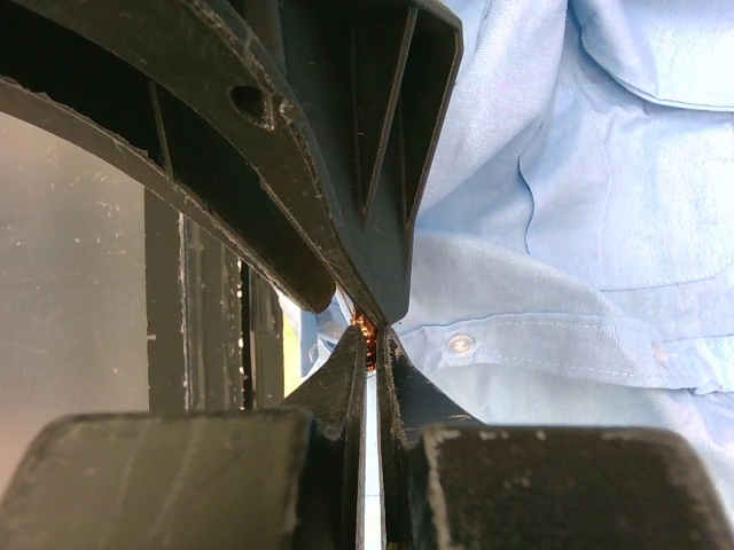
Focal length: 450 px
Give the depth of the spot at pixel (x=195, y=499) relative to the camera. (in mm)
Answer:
30
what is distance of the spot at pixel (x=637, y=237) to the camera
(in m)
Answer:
0.260
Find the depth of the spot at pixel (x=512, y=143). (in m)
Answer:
0.256
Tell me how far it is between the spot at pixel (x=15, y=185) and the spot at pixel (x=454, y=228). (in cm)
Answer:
51.7
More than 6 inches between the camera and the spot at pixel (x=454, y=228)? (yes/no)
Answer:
Yes
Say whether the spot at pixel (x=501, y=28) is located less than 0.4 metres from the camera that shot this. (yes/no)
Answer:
Yes
